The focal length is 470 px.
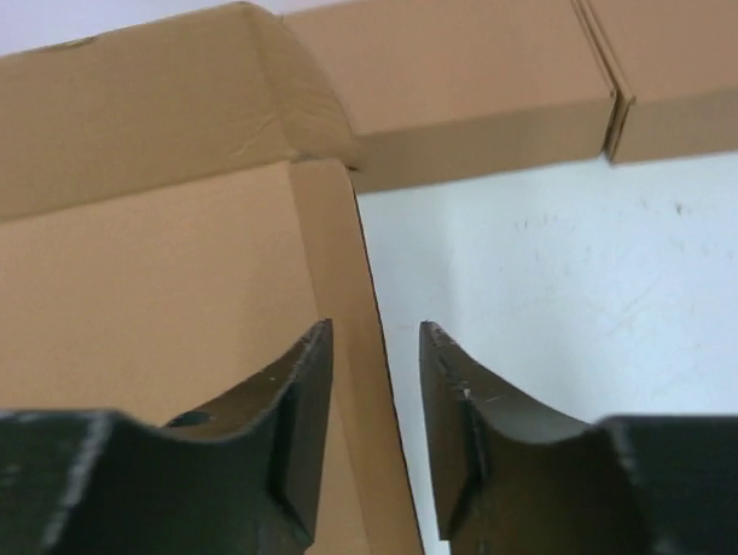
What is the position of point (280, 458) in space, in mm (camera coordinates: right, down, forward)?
(-14, 30, 77)

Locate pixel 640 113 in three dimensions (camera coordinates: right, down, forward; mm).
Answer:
(186, -112, 316)

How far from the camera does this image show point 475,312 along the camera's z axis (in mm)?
323

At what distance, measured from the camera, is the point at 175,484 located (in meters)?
0.046

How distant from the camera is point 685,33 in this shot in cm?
32.8

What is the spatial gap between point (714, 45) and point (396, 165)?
0.233 m

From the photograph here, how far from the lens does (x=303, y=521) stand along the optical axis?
0.325 ft

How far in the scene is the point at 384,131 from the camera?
34.1 cm

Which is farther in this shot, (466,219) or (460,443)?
(466,219)

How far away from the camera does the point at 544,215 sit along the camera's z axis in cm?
35.0

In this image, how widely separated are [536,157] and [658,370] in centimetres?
17.7

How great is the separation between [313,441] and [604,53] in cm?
35.1

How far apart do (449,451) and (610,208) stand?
309 mm

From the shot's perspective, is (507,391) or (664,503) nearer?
(664,503)

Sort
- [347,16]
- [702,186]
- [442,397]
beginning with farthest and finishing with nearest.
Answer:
[347,16], [702,186], [442,397]

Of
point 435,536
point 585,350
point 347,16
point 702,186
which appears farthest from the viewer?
point 347,16

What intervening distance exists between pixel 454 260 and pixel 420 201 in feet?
0.208

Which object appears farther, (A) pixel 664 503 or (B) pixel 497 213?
(B) pixel 497 213

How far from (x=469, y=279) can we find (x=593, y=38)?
20.4 cm

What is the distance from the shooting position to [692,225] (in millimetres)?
320

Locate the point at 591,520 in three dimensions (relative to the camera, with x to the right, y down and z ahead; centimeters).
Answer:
(1.9, 2.1, 3.9)

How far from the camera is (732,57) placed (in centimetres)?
30.8

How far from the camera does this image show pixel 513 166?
1.214 ft
